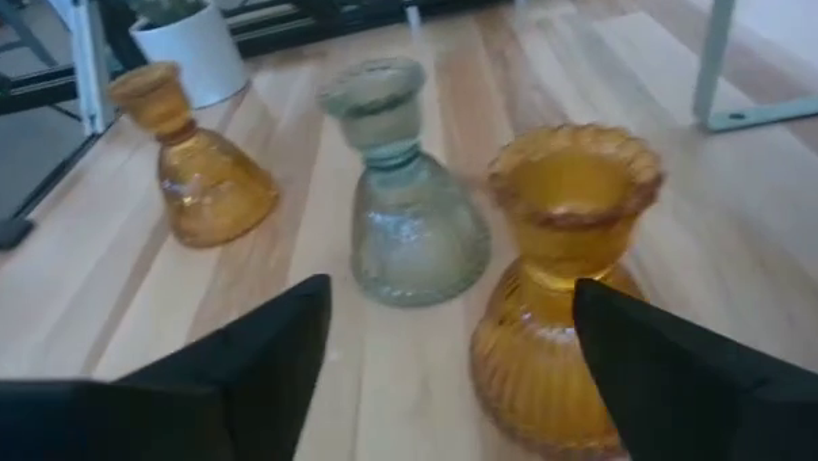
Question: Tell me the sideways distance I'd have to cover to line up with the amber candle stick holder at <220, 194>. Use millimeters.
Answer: 119 millimeters to the left

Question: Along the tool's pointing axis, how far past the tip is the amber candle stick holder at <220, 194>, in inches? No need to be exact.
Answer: 6 inches

